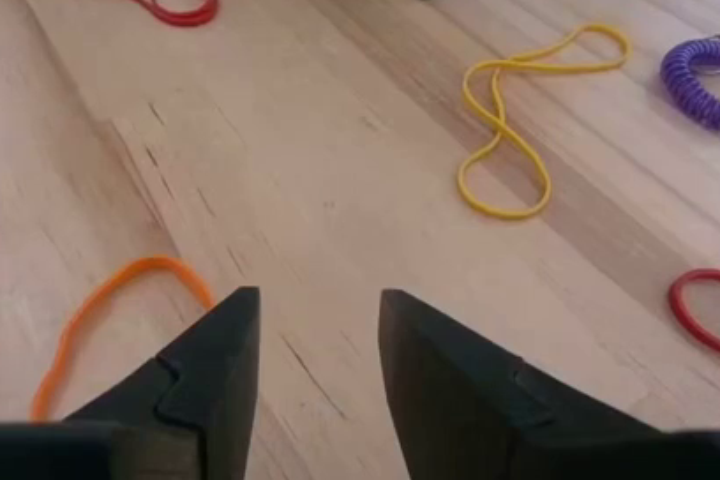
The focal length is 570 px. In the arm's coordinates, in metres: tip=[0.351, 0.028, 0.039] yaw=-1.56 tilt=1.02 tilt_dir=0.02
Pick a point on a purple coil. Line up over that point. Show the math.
Purple coil: at (710, 52)
Going straight down, the gripper lands at: (318, 408)
Offset right in the picture ≈ 0.170 m
Offset up in the picture ≈ 0.145 m
Picture right, in the arm's axes = (cos(yaw), sin(yaw)) = (cos(-1.56), sin(-1.56)) = (0.011, -1.000)
Picture up, in the arm's axes = (-sin(yaw), cos(yaw)) = (1.000, 0.011)
Move = offset right * picture right + offset up * picture up = 0.170 * (0.011, -1.000) + 0.145 * (1.000, 0.011) = (0.147, -0.168) m
Target = tip + move = (0.351, 0.028) + (0.147, -0.168) = (0.498, -0.140) m
Length of the move = sqrt(0.147^2 + (-0.168)^2) = 0.223 m
Lined up before moving (within 0.02 m)? 0.223 >= 0.02, so no
